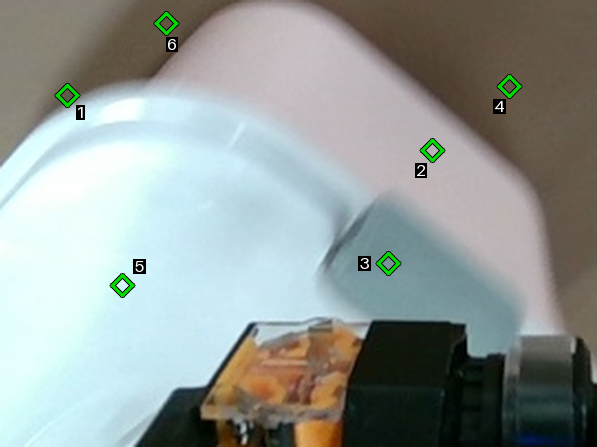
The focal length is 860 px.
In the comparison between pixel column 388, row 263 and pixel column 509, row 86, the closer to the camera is pixel column 388, row 263.
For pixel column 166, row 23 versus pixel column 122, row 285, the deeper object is pixel column 166, row 23.
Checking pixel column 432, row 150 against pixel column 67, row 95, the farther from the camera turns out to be pixel column 67, row 95.
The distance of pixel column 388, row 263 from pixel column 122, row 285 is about 0.087 m.
